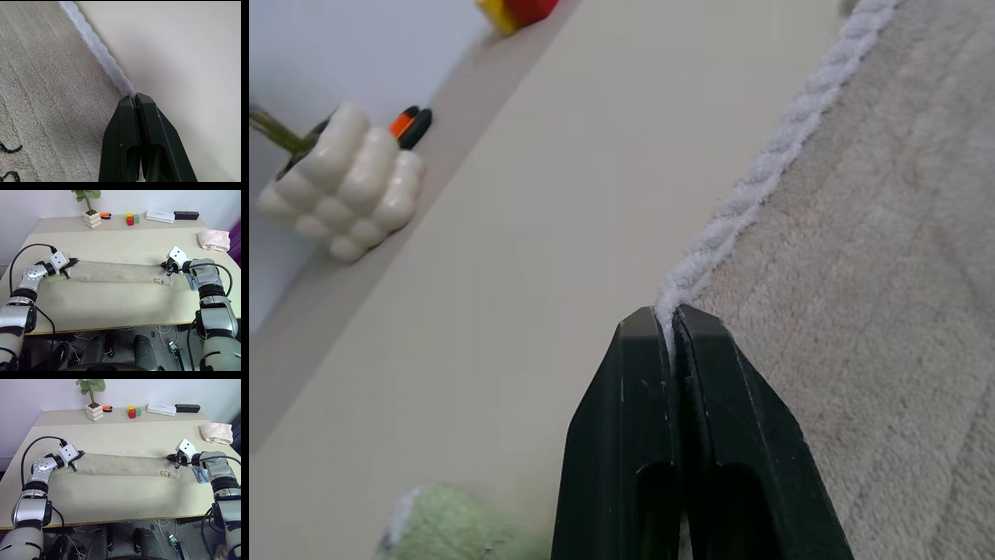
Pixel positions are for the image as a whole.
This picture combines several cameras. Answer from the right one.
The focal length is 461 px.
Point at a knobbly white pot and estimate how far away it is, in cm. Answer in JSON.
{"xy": [348, 180], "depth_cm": 33.3}
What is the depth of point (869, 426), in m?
0.089
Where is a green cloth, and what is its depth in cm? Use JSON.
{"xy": [448, 529], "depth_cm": 12.1}
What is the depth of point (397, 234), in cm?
36.1
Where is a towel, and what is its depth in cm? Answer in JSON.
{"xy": [867, 338], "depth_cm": 9.8}
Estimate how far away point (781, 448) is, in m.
0.060
